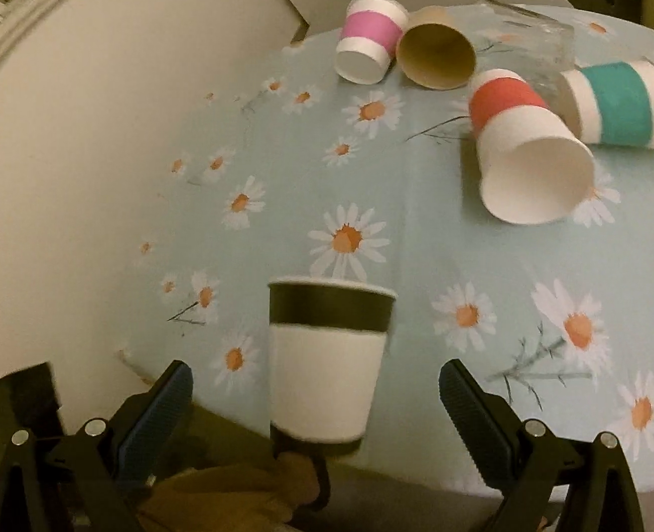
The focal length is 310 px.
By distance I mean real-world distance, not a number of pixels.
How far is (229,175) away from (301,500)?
1.876 ft

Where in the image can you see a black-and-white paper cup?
[328,363]

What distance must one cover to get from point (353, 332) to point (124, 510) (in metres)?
0.121

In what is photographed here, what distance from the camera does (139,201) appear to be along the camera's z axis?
0.665 metres

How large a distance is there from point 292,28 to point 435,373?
5.300 ft

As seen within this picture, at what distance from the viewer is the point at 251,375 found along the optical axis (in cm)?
22.7

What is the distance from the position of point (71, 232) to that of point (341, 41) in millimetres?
652

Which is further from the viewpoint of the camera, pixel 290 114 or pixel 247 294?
pixel 290 114

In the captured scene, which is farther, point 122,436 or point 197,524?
point 197,524

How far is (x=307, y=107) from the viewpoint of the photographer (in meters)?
0.311

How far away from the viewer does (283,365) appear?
0.488 ft

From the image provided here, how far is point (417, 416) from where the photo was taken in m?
0.163

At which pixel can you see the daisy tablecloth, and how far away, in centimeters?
(418, 257), 19.8 centimeters

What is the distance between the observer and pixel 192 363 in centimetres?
26.2

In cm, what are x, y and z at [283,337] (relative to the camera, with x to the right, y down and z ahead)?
(-2.2, 3.5, 15.0)

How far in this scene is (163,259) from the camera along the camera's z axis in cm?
34.3

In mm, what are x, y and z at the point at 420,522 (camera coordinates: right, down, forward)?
(191, 496, 425)

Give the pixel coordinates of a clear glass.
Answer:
(528, 41)

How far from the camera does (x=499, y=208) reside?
0.162 metres

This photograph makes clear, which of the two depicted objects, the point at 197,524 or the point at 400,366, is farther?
the point at 197,524
